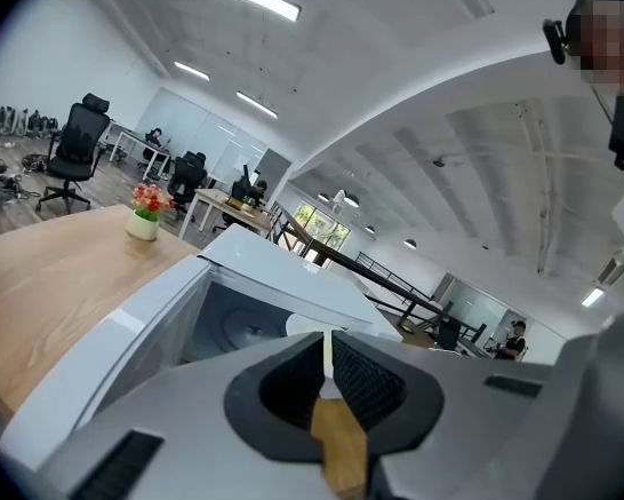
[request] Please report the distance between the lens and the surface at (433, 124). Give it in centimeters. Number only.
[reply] 189.2
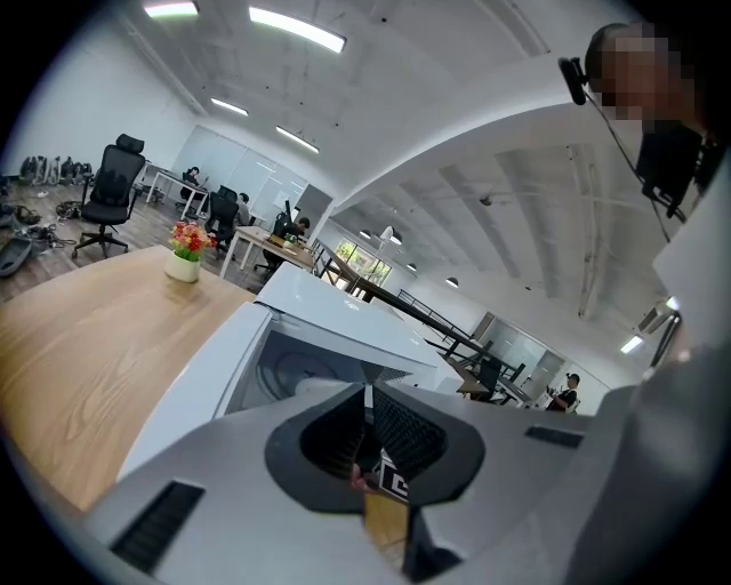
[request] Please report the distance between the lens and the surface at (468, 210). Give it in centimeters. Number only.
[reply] 312.2
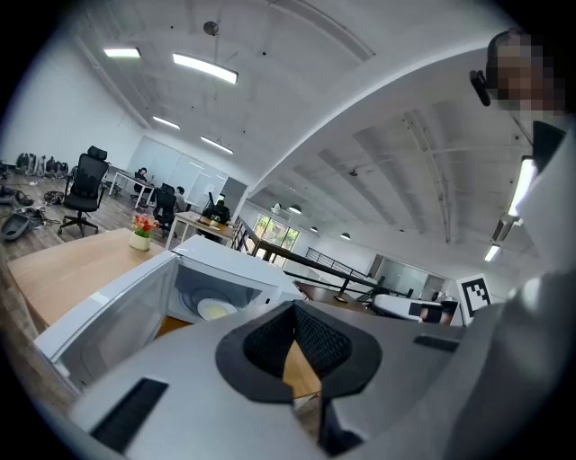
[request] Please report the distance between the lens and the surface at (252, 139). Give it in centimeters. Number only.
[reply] 343.8
